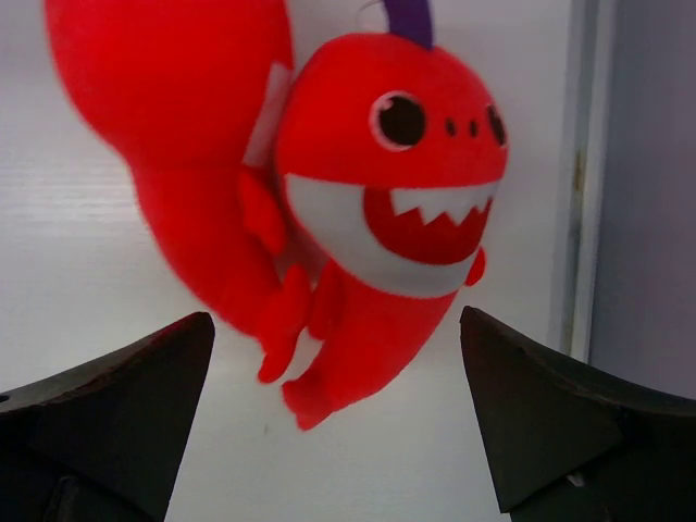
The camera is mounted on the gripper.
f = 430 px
- Is the red toothy plush shark at x=397, y=184 at less than 7.5 centimetres from the camera? Yes or no?
- No.
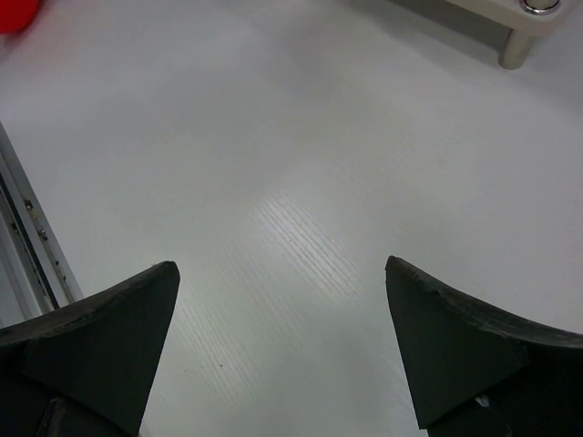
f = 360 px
- Is the shelf leg at x=515, y=47 at less than 70 centimetres from the camera? Yes or no?
- Yes.
